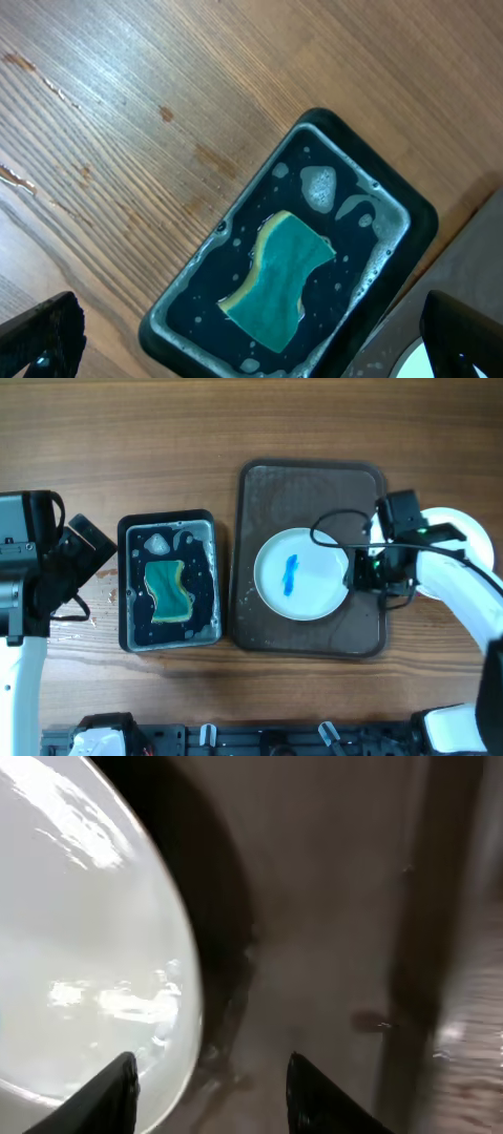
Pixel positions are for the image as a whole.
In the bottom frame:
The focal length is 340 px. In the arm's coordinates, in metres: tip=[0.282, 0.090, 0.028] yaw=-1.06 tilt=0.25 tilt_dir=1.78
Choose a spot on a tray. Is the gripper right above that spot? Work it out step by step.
Tray: pixel (330, 914)
Where the gripper would land: (234, 1004)
Error right in the picture: about 0.030 m
Error up in the picture: about 0.037 m
Picture right, in the arm's axes = (cos(yaw), sin(yaw)) = (cos(-1.06), sin(-1.06)) = (0.489, -0.872)
Picture up, in the arm's axes = (-sin(yaw), cos(yaw)) = (0.872, 0.489)
Move = error right * picture right + error up * picture up = 0.030 * (0.489, -0.872) + 0.037 * (0.872, 0.489) = (0.047, -0.008) m
Target = tip + move = (0.282, 0.090) + (0.047, -0.008) = (0.329, 0.082) m
Distance to move = sqrt(0.047^2 + (-0.008)^2) = 0.048 m
Lined up (within 0.02 m)? 0.048 >= 0.02, so no
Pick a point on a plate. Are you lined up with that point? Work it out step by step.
Plate: pixel (16, 936)
Where the gripper would land: (234, 1004)
Error right in the picture: about -0.084 m
Error up in the picture: about 0.023 m
Picture right, in the arm's axes = (cos(yaw), sin(yaw)) = (cos(-1.06), sin(-1.06)) = (0.489, -0.872)
Picture up, in the arm's axes = (-sin(yaw), cos(yaw)) = (0.872, 0.489)
Move = error right * picture right + error up * picture up = -0.084 * (0.489, -0.872) + 0.023 * (0.872, 0.489) = (-0.021, 0.084) m
Target = tip + move = (0.282, 0.090) + (-0.021, 0.084) = (0.261, 0.174) m
Distance to move = sqrt((-0.021)^2 + 0.084^2) = 0.087 m
Lined up (within 0.02 m)? 0.087 >= 0.02, so no
